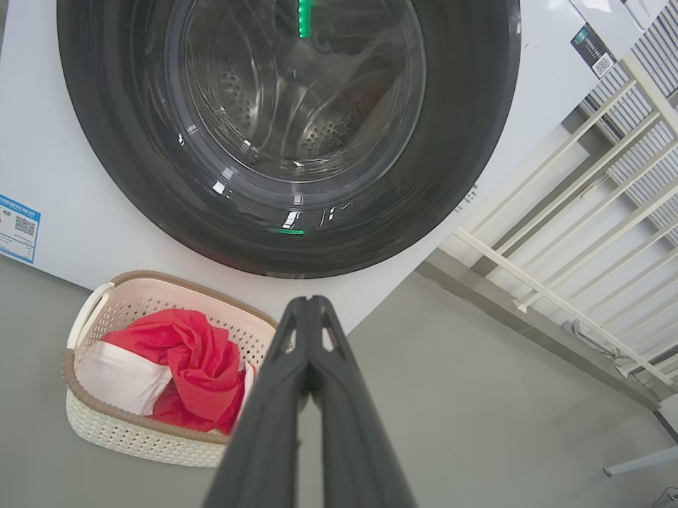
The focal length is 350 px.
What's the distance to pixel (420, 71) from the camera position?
About 406 millimetres.
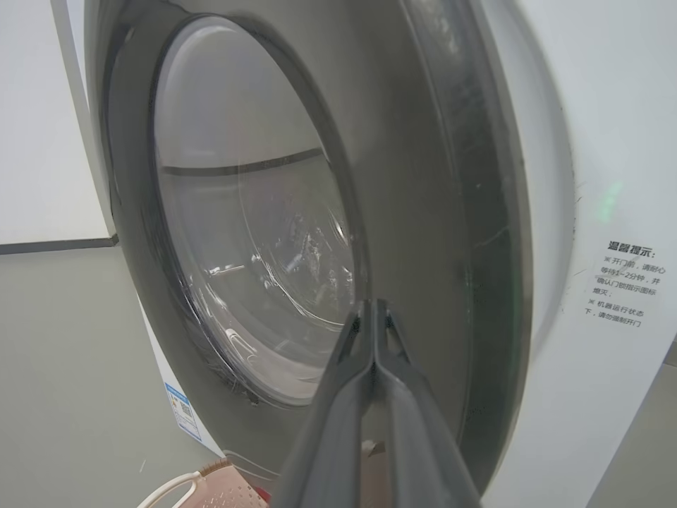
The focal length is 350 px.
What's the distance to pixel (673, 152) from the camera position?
About 160 millimetres.
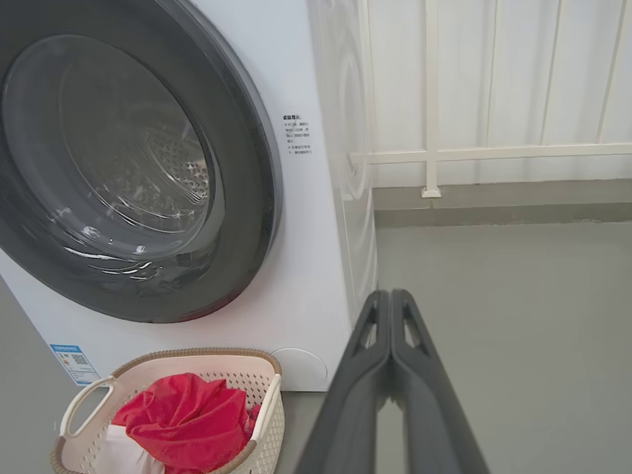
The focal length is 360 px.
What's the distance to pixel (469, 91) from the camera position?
About 1337 millimetres.
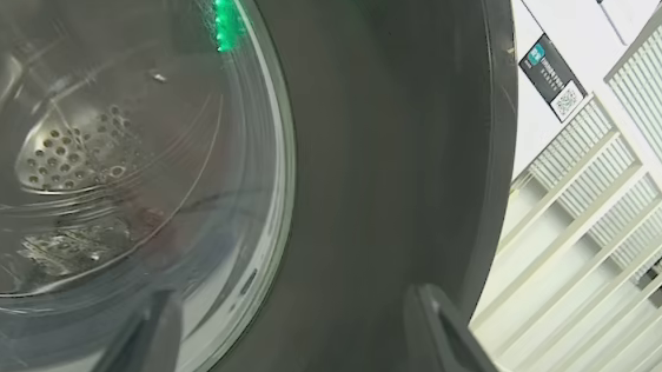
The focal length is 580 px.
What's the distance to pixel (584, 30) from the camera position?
About 396 millimetres.
